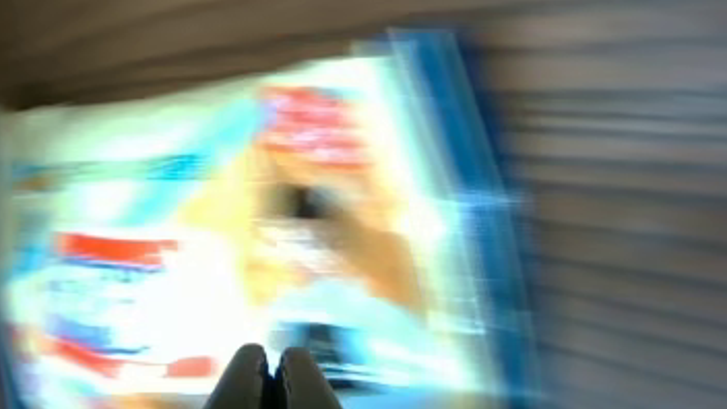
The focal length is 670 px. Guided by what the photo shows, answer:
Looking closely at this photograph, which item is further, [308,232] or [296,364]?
[308,232]

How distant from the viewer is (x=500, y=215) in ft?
0.532

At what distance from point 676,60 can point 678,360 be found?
64 millimetres

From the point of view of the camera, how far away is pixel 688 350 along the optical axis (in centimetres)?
15.5

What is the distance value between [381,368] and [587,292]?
0.051 meters

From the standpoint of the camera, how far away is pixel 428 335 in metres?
0.162

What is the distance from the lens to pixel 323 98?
154mm

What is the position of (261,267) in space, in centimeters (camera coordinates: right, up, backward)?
(-2.6, -1.6, -17.0)

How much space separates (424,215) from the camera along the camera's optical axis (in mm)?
156

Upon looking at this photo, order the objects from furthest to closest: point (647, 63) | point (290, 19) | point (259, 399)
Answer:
point (290, 19) > point (647, 63) > point (259, 399)

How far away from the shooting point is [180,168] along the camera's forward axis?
177mm

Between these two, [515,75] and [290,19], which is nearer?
[515,75]

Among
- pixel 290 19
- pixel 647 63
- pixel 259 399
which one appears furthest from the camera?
pixel 290 19

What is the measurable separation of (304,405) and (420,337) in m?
0.089

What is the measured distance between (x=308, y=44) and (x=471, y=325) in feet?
0.296

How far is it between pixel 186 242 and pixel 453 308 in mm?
72

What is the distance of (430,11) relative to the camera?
17.2 centimetres

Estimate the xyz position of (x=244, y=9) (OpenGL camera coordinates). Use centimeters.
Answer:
(-3.7, 6.1, -20.4)

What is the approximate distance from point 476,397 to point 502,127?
0.209ft

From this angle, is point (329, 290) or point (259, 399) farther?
point (329, 290)

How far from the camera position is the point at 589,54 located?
0.154 m

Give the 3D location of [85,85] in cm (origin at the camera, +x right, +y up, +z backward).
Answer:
(-11.1, 4.7, -25.3)

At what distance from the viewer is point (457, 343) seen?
0.162 meters
